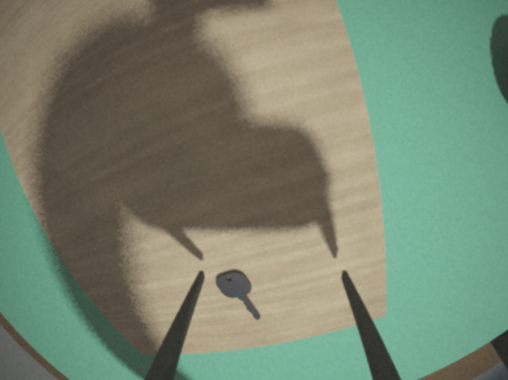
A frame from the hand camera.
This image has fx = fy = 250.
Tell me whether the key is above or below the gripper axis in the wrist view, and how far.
21 mm down
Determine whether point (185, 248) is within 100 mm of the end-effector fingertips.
Yes
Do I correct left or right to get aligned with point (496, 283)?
Right
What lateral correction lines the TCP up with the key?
24 mm to the left
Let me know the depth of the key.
About 165 mm
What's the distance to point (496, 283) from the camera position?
About 189 mm
